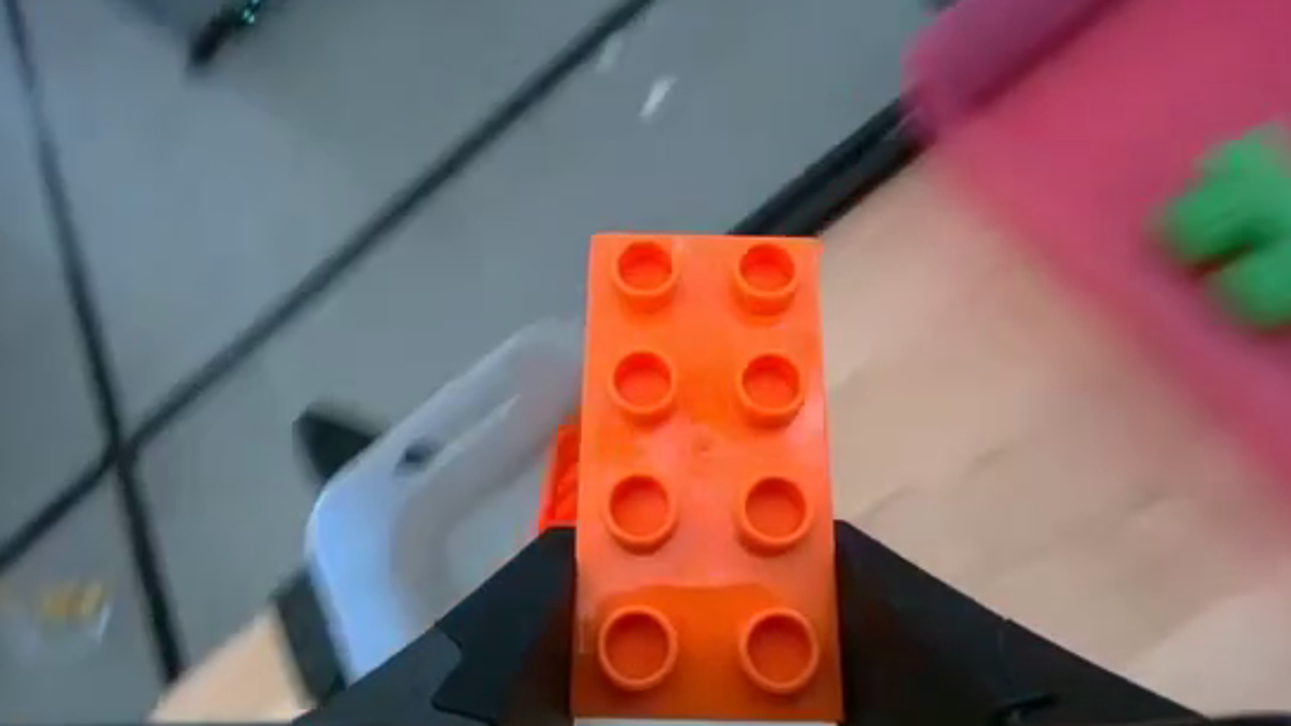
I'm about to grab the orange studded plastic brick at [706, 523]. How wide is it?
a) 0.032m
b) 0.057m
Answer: a
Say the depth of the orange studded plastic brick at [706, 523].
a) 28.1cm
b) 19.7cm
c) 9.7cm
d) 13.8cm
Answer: c
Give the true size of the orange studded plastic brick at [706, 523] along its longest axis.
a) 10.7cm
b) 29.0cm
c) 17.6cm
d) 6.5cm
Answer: d
